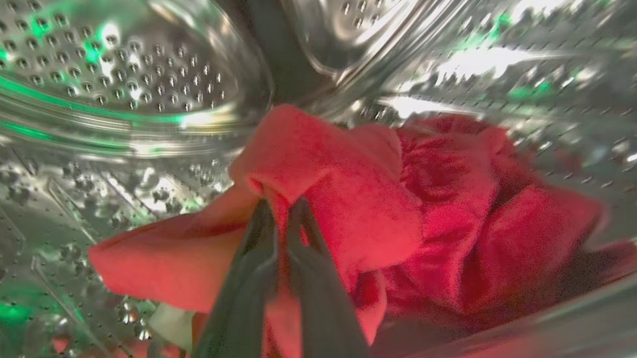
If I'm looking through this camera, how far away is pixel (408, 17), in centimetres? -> I'd say 33.6 cm.
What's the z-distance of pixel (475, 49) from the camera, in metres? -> Around 0.331 m.
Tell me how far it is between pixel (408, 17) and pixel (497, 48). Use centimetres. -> The distance is about 8.9 cm.
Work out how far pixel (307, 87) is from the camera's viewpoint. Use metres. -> The camera is 0.380 m from pixel (307, 87).
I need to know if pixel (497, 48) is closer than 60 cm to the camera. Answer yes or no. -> yes
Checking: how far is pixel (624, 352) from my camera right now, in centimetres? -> Somewhere near 12.3 cm.
